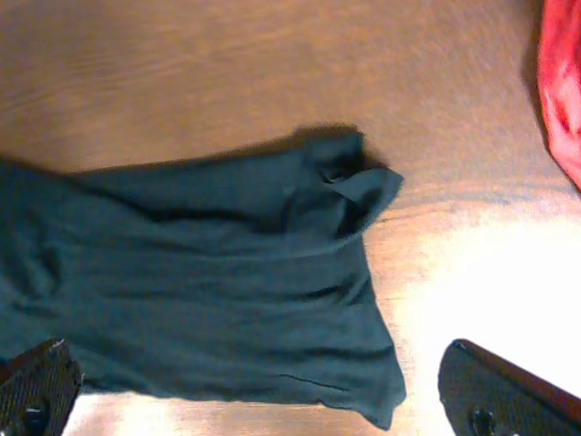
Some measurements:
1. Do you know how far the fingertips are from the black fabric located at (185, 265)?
Around 0.306 metres.
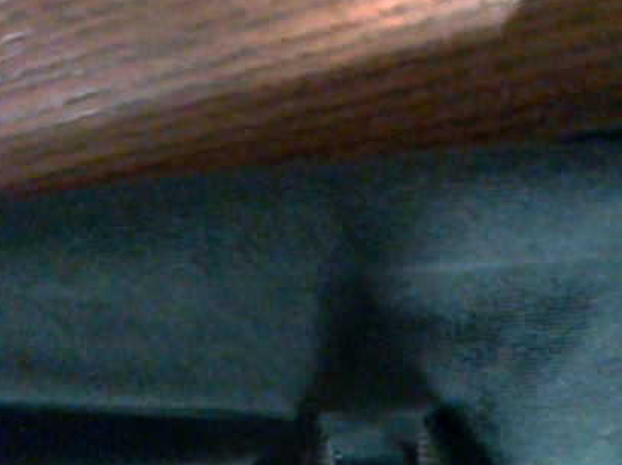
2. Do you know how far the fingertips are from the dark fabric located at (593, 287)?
Around 0.049 metres.
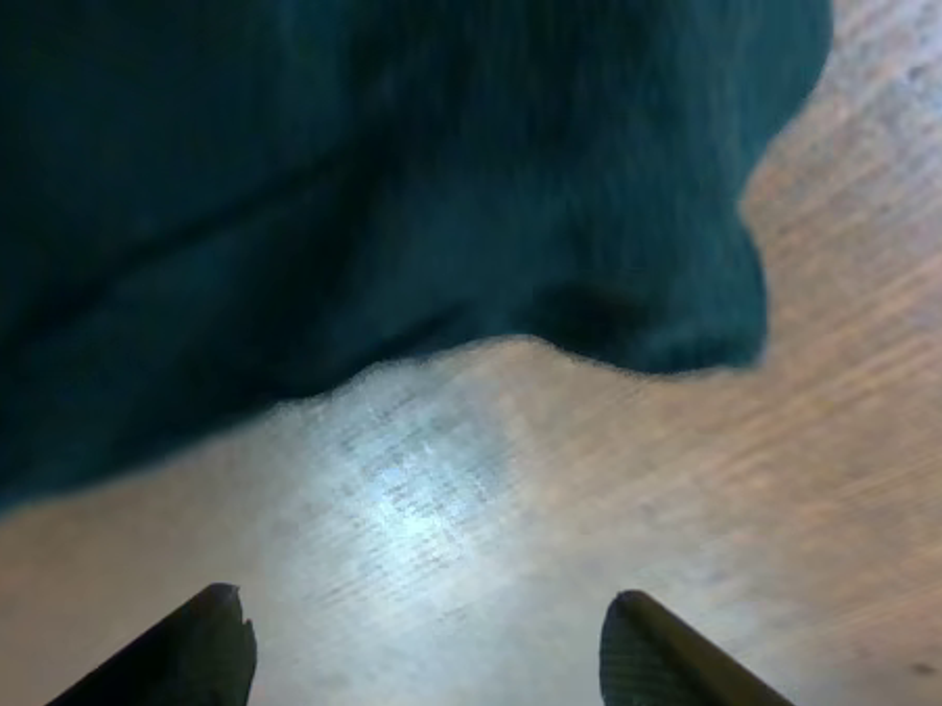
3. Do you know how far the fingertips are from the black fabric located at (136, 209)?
Around 0.068 metres.
